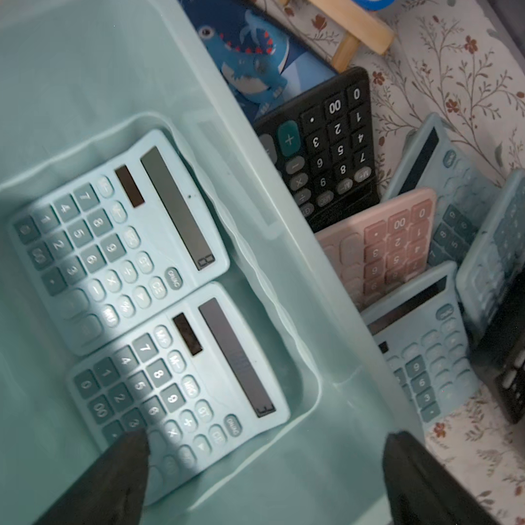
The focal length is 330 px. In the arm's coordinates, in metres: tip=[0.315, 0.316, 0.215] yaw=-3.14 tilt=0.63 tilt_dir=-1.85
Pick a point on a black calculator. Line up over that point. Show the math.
Black calculator: pixel (315, 134)
Going straight down, the gripper lands at: (229, 359)
Offset right in the picture ≈ 0.057 m
Offset up in the picture ≈ 0.159 m
Picture right, in the arm's axes = (cos(yaw), sin(yaw)) = (cos(-3.14), sin(-3.14)) = (-1.000, -0.002)
Picture up, in the arm's axes = (-sin(yaw), cos(yaw)) = (0.002, -1.000)
Move = offset right · picture right + offset up · picture up = 0.057 · (-1.000, -0.002) + 0.159 · (0.002, -1.000) = (-0.057, -0.159) m
Target = tip + move = (0.315, 0.316) + (-0.057, -0.159) = (0.258, 0.157) m
Length of the move = √((-0.057)² + (-0.159)²) = 0.169 m
Lined up before the move (within 0.02 m)? 0.169 ≥ 0.02, so no
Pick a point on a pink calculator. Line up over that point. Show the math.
Pink calculator: pixel (377, 243)
Going straight down, the gripper lands at: (229, 359)
Offset right in the picture ≈ 0.106 m
Offset up in the picture ≈ 0.084 m
Picture right, in the arm's axes = (cos(yaw), sin(yaw)) = (cos(-3.14), sin(-3.14)) = (-1.000, -0.002)
Picture up, in the arm's axes = (-sin(yaw), cos(yaw)) = (0.002, -1.000)
Move = offset right · picture right + offset up · picture up = 0.106 · (-1.000, -0.002) + 0.084 · (0.002, -1.000) = (-0.106, -0.084) m
Target = tip + move = (0.315, 0.316) + (-0.106, -0.084) = (0.209, 0.232) m
Length of the move = √((-0.106)² + (-0.084)²) = 0.135 m
Lined up before the move (within 0.02 m)? 0.135 ≥ 0.02, so no
